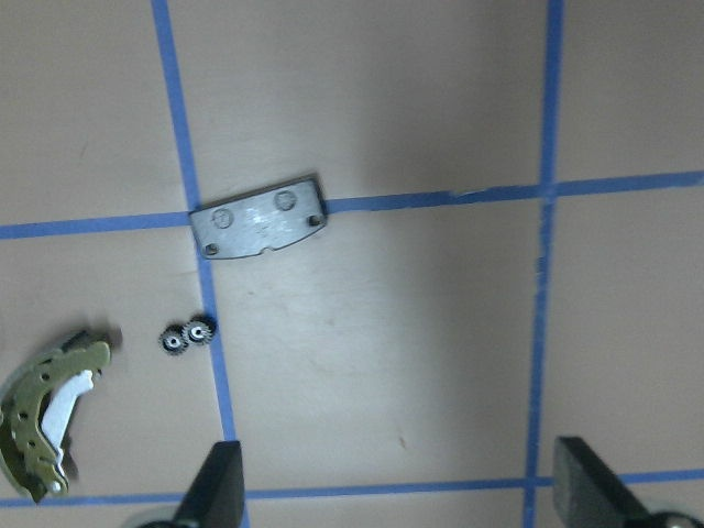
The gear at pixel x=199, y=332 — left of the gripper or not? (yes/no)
Yes
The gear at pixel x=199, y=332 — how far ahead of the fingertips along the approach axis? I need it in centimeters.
21.6
